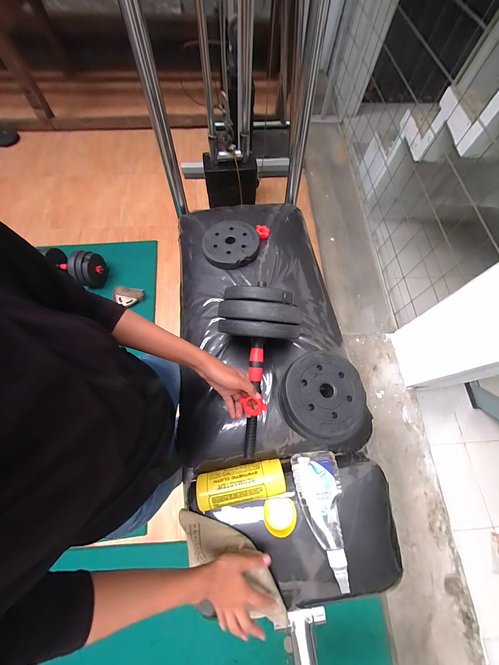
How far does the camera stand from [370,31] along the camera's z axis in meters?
1.20

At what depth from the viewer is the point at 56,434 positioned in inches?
7.15

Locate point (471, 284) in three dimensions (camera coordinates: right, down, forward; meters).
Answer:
(0.780, -0.169, 0.853)

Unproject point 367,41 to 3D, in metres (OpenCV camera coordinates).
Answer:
(0.599, -1.477, 1.228)

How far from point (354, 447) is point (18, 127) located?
295.8 cm

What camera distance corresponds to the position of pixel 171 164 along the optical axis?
858mm

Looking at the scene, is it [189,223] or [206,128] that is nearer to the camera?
[189,223]

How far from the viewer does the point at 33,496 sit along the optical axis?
166 millimetres

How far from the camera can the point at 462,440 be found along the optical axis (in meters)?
1.37

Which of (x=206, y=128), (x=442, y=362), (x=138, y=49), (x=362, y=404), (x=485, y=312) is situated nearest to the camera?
(x=362, y=404)

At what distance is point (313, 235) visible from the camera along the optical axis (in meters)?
1.57

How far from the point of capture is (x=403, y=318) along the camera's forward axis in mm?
1327

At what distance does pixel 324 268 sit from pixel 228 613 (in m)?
1.41

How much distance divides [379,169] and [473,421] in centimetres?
157.5

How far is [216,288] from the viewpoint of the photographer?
0.68m

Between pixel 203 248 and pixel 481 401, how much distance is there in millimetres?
1698

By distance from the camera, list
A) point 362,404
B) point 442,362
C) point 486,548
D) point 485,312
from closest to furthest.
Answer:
point 362,404
point 485,312
point 442,362
point 486,548

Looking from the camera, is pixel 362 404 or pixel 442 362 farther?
pixel 442 362

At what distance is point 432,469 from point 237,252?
122.9 centimetres

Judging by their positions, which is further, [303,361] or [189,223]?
[189,223]

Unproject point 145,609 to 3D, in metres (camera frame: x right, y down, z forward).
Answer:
(-0.141, 0.375, 0.327)

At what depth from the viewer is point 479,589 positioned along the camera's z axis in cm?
112.5

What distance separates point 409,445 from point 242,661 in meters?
1.05
